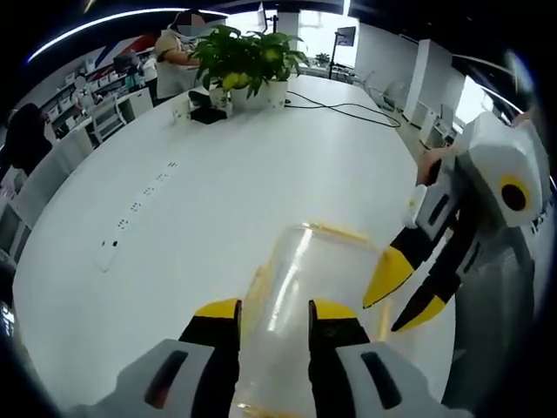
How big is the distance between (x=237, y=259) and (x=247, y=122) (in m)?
0.419

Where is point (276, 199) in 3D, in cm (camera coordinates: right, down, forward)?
(0.1, -2.5, 29.0)

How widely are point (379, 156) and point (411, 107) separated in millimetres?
4620

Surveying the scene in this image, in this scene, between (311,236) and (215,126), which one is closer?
(311,236)

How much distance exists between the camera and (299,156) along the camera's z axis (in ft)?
1.221

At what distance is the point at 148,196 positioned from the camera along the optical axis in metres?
0.287

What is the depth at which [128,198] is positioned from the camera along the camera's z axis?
0.928 feet

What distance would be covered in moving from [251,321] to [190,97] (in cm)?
75.4

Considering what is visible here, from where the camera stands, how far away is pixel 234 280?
20.5 centimetres

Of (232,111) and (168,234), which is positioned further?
(232,111)

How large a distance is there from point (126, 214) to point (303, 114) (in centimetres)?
57.5

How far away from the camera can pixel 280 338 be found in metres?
0.165

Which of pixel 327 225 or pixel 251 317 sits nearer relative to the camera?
pixel 251 317

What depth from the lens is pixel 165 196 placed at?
0.943 ft

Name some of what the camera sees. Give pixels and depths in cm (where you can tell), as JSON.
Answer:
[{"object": "potted plant", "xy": [244, 61], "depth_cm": 38.6}, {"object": "clear plastic container", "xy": [300, 270]}, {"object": "white table", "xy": [218, 174], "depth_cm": 32.6}, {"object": "black cable", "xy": [339, 109]}]

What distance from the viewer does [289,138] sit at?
16.72 inches

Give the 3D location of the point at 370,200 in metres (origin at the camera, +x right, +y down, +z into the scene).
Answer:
(0.171, -0.027, 0.300)

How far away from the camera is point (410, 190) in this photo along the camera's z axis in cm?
33.0
